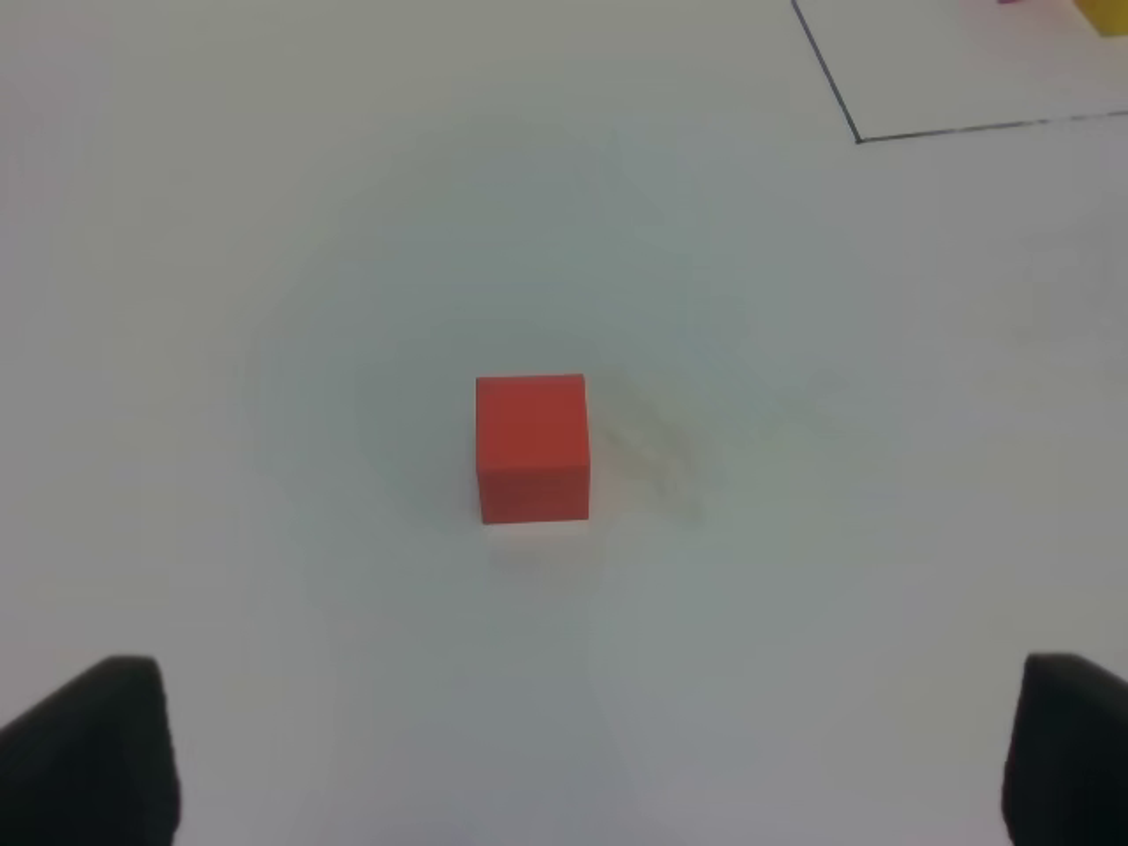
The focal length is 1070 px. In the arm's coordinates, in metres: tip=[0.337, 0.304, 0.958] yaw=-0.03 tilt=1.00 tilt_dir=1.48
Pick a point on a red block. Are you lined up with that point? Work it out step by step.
Red block: pixel (531, 450)
Spot straight below the gripper: below the image
Error right in the image ≈ 0.000 m
Error up in the image ≈ 0.151 m
Image right, in the arm's axes = (cos(yaw), sin(yaw)) = (cos(-0.03), sin(-0.03)) = (1.000, -0.030)
Image up, in the arm's axes = (-sin(yaw), cos(yaw)) = (0.030, 1.000)
Move = error right * image right + error up * image up = 0.000 * (1.000, -0.030) + 0.151 * (0.030, 1.000) = (0.005, 0.151) m
Target = tip + move = (0.337, 0.304) + (0.005, 0.151) = (0.342, 0.455) m
Length of the move = sqrt(0.005^2 + 0.151^2) = 0.151 m
Lined up (within 0.02 m)? 0.151 >= 0.02, so no
